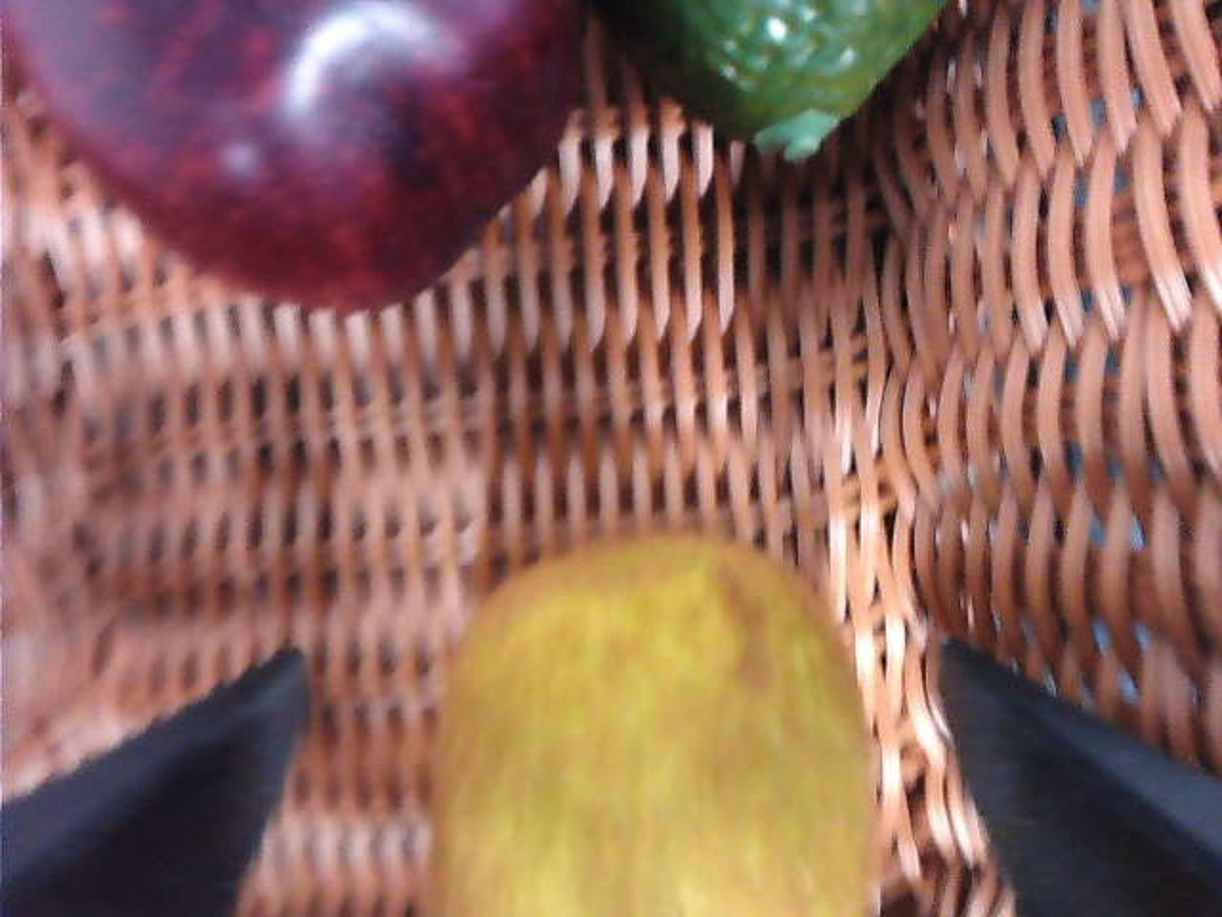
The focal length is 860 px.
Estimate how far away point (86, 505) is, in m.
0.14
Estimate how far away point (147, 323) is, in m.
0.14
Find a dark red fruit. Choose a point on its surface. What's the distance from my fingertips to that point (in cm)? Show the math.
Where the fingertips would meet: pixel (632, 668), depth ≈ 12.3 cm
Dark red fruit: pixel (289, 136), depth ≈ 8.6 cm
Ahead = object depth − fingertip depth = 8.6 − 12.3 = -3.7 cm
Right of the fingertips ≈ -3.4 cm
Down from the fingertips ≈ -6.2 cm
Total distance = √(ahead² + right² + down²) = √((-3.7)² + (-3.4)² + (-6.2)²) = 8.0 cm
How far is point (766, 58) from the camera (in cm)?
9.9
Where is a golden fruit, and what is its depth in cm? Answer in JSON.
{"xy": [650, 734], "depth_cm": 9.5}
